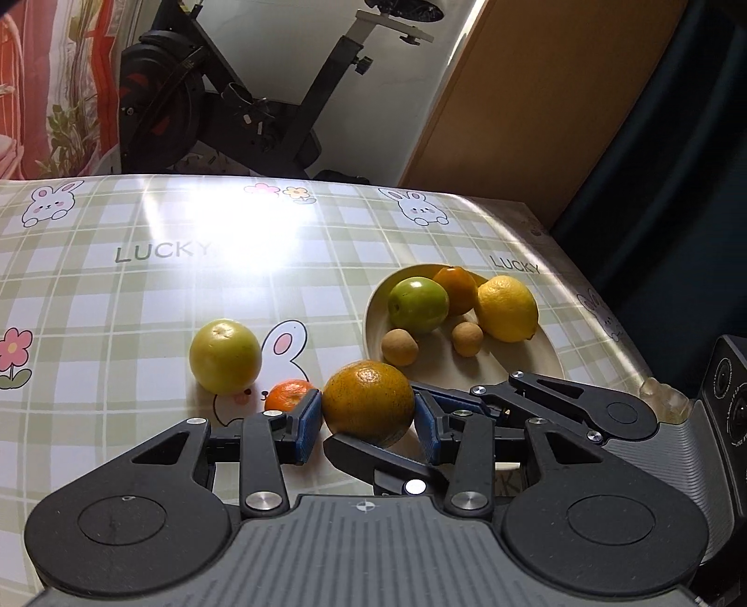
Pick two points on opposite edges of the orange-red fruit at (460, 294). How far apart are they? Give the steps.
Physical span: about 4.1 cm
Edges: (449, 267), (468, 311)
Apparent span = sqrt((468 - 449)^2 + (311 - 267)^2) = 48 px
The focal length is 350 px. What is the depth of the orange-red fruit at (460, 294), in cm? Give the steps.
Depth = focal length * physical span / apparent span = 350 * 4.1 / 48 = 29.9 cm
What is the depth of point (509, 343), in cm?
30.9
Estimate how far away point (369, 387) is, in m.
0.133
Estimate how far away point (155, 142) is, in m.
0.869
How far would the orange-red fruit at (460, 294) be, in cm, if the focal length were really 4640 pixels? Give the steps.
Depth = focal length * physical span / apparent span = 4640 * 4.1 / 48 = 396.3 cm
